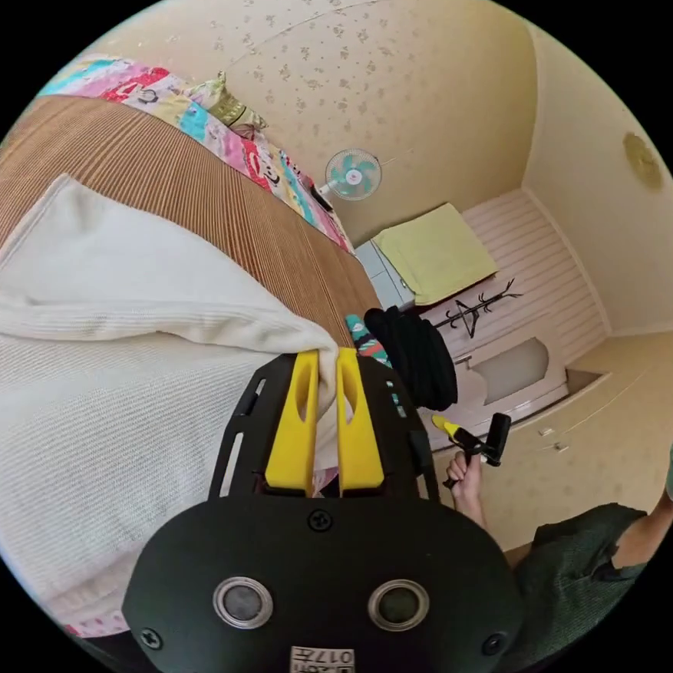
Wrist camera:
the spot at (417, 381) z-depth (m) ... 0.7
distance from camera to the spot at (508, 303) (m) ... 2.1
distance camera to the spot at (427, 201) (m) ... 2.1
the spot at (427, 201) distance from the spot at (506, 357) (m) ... 2.0
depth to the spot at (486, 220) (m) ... 2.2
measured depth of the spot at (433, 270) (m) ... 2.2
